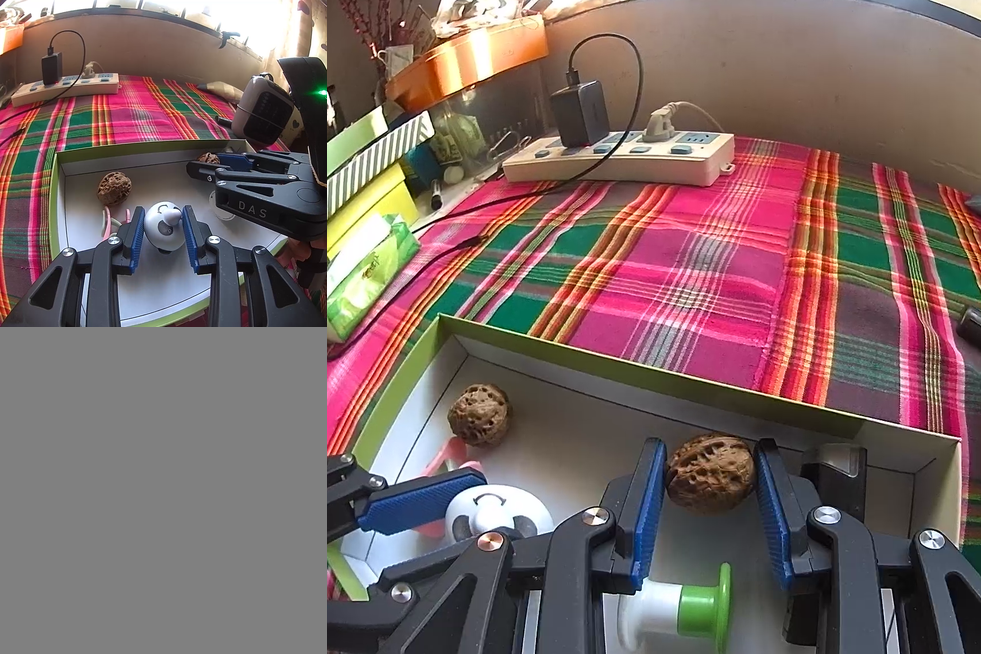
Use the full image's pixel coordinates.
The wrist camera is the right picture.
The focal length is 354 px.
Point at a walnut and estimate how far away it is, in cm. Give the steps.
Pixel: (710, 479)
Edges: (710, 432), (710, 512)
Size in pixels = 512 - 432 = 80 px
Actual size ≈ 2.5 cm
Distance = focal length · actual size / size in pixels = 354 · 2.5 / 80 = 11.1 cm
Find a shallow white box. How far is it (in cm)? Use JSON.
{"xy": [617, 371], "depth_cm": 12.7}
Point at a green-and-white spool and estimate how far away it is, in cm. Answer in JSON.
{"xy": [680, 612], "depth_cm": 8.2}
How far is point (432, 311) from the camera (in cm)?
20.2
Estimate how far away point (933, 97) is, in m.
0.254
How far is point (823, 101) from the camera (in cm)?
32.2
